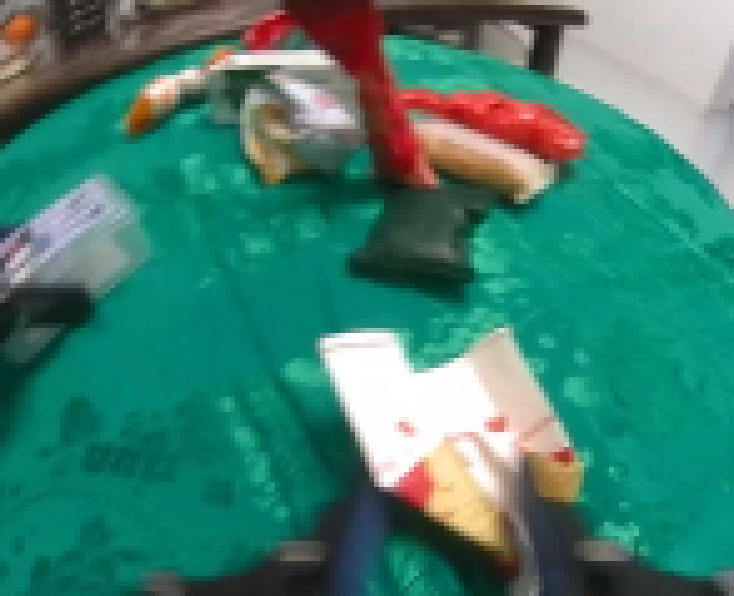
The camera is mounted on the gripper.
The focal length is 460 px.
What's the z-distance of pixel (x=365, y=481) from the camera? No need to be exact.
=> About 4 in from the camera.
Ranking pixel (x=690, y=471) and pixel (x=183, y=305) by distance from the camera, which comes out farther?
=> That's pixel (x=183, y=305).
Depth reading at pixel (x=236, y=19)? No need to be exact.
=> Close to 19 in.
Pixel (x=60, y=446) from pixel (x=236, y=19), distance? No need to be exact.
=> Approximately 21 in.
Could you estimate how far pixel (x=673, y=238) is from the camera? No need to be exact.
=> Estimated at 9 in.
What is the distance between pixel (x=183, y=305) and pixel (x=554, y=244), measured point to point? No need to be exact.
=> They're about 7 in apart.
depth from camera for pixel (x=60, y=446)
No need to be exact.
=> About 5 in from the camera.
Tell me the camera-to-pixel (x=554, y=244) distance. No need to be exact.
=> Maybe 8 in.
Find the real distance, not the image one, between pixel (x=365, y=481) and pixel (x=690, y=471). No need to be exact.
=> Estimated: 5 in.
